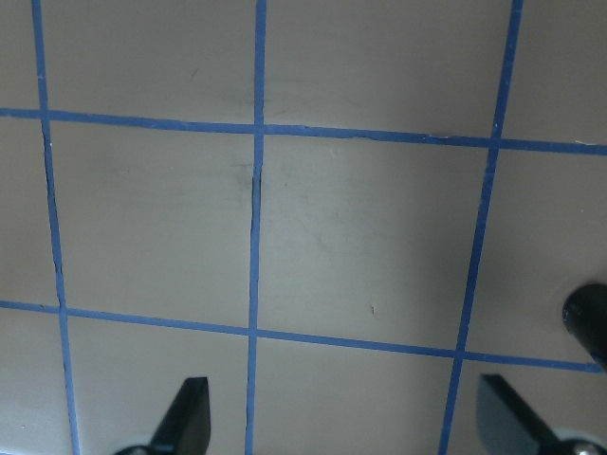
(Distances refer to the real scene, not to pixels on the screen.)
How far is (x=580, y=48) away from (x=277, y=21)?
28.8 centimetres

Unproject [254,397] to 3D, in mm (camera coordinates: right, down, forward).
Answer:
(-66, 212, 544)

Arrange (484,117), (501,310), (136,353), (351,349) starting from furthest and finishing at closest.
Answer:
1. (136,353)
2. (351,349)
3. (501,310)
4. (484,117)

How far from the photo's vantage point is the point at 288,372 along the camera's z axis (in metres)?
0.530

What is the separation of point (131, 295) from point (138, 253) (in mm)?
55

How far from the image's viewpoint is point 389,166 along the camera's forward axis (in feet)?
1.493

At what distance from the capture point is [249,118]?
1.504ft

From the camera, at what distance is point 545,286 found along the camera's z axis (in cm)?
46.9

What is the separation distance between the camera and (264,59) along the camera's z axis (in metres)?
0.442

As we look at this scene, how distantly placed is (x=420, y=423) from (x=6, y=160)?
0.575 m

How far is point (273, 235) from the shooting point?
1.601ft

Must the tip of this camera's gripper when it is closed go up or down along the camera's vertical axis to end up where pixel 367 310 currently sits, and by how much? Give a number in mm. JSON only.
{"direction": "down", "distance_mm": 37}

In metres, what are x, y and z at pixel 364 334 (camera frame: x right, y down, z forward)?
(0.066, 0.124, 0.506)

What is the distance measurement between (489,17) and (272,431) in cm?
52.4

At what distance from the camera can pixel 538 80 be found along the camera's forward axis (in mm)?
419

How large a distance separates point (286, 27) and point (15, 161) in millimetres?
344

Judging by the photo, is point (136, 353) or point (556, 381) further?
point (136, 353)

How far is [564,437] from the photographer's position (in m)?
0.511

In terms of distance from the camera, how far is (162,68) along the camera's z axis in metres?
0.455

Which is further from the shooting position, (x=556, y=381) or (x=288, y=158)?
(x=556, y=381)

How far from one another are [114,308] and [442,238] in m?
0.395

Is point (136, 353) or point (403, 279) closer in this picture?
point (403, 279)

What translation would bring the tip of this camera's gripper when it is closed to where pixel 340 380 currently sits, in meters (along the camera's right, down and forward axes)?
(0.027, 0.126, 0.364)

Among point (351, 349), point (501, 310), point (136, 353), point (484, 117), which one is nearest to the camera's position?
point (484, 117)

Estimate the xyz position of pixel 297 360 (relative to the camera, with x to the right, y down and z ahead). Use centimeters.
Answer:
(-1.2, 16.0, 52.4)

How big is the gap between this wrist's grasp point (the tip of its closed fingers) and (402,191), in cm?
32.6

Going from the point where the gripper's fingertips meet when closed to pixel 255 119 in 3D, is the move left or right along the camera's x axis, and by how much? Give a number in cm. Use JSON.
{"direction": "left", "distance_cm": 6.6}
